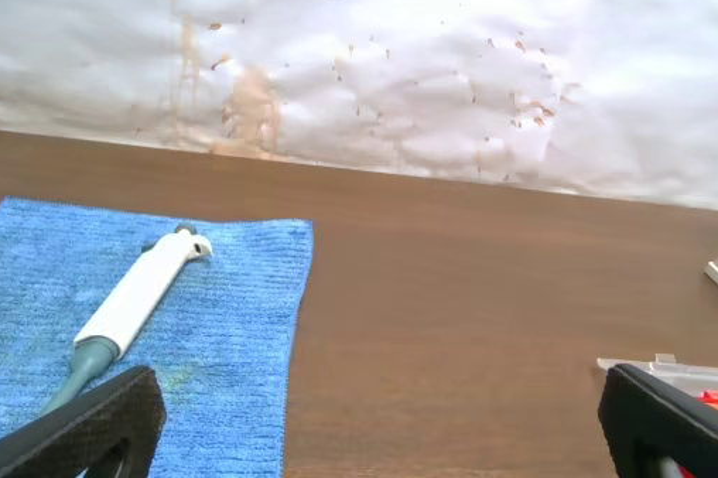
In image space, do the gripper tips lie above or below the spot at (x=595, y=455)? above
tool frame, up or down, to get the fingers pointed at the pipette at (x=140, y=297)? down
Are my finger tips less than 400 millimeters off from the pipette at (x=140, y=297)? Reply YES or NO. YES
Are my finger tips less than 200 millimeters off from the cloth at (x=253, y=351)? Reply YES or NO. NO
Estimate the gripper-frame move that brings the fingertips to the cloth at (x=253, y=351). left 92 millimeters; down 146 millimeters; forward 169 millimeters
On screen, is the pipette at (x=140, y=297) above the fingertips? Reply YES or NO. YES
